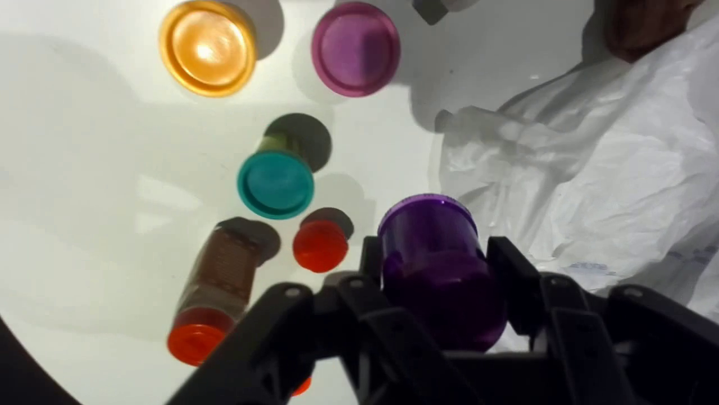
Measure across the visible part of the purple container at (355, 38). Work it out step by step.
Physical size: about 5.0 cm
Edges: (311, 49), (400, 49)
Size in pixels = 400 - 311 = 89 px
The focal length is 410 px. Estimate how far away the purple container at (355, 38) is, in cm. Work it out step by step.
Distance from the camera = focal length * physical size / size in pixels = 410 * 5.0 / 89 = 23.0 cm
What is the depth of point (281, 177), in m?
0.274
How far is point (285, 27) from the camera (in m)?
0.271
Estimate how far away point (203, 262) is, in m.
0.308
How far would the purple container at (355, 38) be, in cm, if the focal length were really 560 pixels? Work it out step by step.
Distance from the camera = focal length * physical size / size in pixels = 560 * 5.0 / 89 = 31.5 cm
